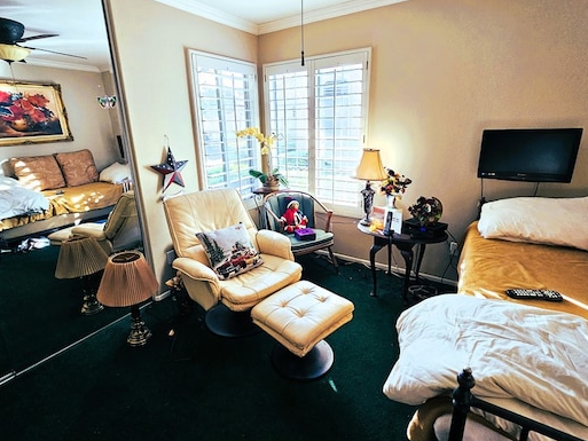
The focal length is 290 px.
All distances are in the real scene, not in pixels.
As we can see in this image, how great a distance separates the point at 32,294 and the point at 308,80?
289cm

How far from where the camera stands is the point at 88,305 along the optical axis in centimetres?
222

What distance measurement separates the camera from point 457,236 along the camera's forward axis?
8.82 feet

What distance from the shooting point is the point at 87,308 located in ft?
7.28

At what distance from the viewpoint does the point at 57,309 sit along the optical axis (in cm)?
211

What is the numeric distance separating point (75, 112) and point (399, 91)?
2565mm

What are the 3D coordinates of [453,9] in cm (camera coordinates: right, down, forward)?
(126, -167, 224)

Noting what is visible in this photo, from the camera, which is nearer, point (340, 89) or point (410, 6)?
point (410, 6)

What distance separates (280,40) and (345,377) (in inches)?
125

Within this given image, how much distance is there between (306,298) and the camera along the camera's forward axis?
6.29ft

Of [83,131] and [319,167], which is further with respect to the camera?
[319,167]

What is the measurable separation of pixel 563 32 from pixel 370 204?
5.89 feet

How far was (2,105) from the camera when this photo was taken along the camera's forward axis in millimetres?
1626

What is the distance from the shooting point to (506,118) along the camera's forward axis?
2.27m

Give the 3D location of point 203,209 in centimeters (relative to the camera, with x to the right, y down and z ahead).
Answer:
(-78, -11, 251)

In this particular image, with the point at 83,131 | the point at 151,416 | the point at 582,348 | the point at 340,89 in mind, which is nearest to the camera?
the point at 582,348

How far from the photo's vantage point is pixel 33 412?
165 cm

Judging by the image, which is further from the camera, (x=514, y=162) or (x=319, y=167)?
(x=319, y=167)

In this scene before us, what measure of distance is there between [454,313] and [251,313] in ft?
3.70

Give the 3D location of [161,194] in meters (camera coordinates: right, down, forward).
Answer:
(-1.14, -0.23, 2.48)

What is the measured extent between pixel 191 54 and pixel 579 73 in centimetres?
295

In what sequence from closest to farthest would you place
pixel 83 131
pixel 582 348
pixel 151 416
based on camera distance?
pixel 582 348
pixel 151 416
pixel 83 131

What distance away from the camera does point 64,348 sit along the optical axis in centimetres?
208
